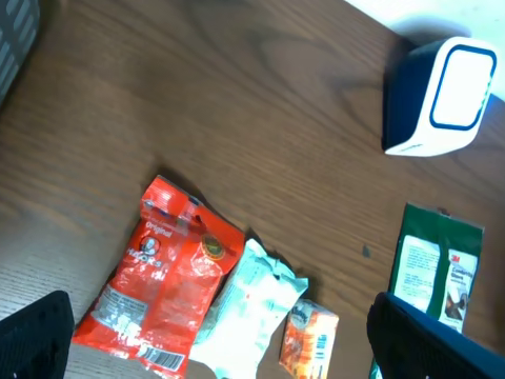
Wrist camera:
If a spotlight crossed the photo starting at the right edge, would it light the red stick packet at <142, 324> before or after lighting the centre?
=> After
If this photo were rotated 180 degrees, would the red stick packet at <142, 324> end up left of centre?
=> No
